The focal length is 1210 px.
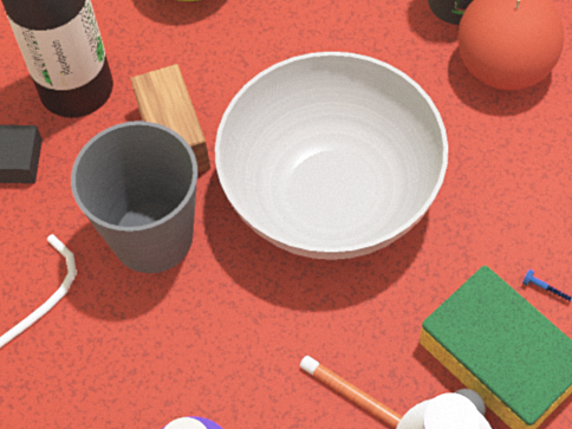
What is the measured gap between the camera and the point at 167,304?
2.906ft

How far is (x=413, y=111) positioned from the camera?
90.4 centimetres

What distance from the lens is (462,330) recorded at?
82.9cm

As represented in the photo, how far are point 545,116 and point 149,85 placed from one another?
1.015 ft

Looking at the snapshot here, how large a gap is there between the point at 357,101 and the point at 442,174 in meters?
0.111

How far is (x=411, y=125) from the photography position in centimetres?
90.9

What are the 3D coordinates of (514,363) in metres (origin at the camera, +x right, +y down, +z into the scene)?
(0.155, 0.101, 0.817)

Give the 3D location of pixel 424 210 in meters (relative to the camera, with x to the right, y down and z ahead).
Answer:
(0.097, -0.002, 0.841)

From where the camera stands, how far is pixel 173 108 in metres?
0.914

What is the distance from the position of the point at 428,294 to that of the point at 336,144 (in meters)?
0.141

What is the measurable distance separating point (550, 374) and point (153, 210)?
0.317 meters

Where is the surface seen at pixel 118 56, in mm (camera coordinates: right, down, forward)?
(-136, -129, 990)

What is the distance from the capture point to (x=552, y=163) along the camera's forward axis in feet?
3.043

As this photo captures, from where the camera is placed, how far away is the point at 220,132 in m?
0.877

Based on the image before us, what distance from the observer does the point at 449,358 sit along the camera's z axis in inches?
32.84

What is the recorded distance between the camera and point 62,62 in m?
0.897
